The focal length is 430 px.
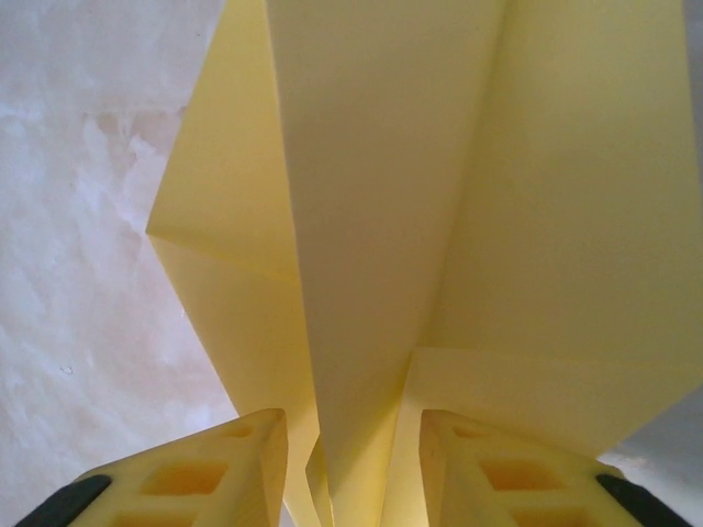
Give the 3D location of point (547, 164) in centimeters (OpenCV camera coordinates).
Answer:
(4.0, -2.1, 8.7)

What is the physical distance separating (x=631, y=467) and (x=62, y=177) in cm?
19.1

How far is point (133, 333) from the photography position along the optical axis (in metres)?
0.153

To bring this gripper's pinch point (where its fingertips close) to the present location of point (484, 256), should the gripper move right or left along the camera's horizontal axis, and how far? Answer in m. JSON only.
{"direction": "right", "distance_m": 0.029}

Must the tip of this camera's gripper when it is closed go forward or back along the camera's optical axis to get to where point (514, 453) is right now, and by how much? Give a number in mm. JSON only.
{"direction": "back", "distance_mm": 22}

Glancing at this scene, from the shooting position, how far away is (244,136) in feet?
0.253

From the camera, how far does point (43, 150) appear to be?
0.154 m

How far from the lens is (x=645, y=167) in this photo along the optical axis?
0.081m

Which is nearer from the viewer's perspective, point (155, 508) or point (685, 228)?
point (155, 508)

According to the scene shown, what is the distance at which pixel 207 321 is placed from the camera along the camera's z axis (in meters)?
0.083

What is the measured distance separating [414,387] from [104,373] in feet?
0.425

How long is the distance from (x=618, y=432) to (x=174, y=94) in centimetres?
14.1

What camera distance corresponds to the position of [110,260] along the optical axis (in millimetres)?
151

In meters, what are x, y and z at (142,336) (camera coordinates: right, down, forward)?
(-0.074, 0.024, 0.152)

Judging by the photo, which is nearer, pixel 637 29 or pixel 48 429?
pixel 637 29

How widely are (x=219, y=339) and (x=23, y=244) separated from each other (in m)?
0.136

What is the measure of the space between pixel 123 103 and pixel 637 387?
6.19 inches

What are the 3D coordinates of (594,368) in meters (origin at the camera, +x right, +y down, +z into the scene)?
(0.050, 0.020, 0.087)

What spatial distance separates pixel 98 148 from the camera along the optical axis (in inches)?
5.60

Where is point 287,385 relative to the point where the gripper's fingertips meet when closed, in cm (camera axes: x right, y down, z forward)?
(-1.5, -1.0, 0.0)

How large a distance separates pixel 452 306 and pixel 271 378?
0.043m

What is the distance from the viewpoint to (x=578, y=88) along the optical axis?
0.083 m

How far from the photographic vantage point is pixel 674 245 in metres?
0.081

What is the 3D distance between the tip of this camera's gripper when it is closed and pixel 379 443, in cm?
0.9

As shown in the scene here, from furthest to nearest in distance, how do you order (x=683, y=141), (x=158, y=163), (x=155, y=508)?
(x=158, y=163) → (x=683, y=141) → (x=155, y=508)

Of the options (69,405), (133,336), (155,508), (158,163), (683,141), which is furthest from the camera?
(69,405)
